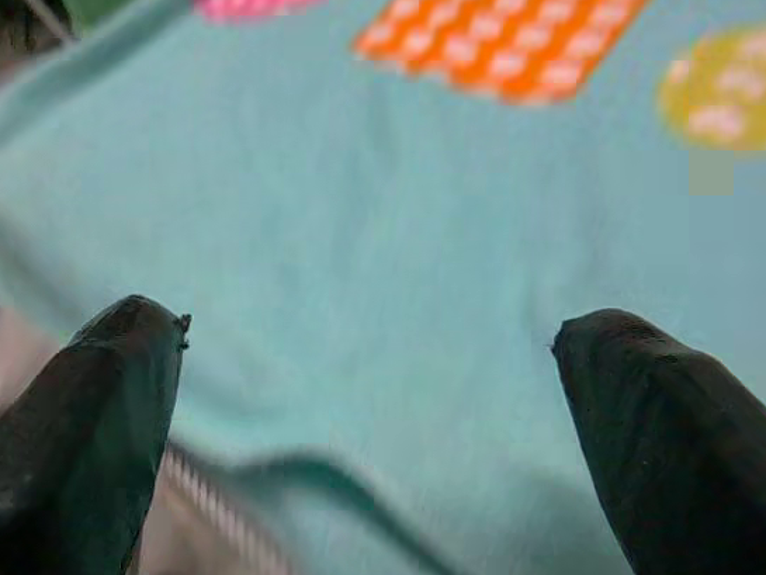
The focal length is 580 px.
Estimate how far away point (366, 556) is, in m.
0.17
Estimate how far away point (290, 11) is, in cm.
36.7
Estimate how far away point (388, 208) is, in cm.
24.9
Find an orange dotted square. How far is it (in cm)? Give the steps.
Location: (515, 34)
Endpoints: (359, 36), (619, 36)
Size in the image = 619 − 359 = 260 px
True size ≈ 13.7 cm
Distance = focal length × true size ÷ size in the image = 580 × 13.7 ÷ 260 = 30.6 cm
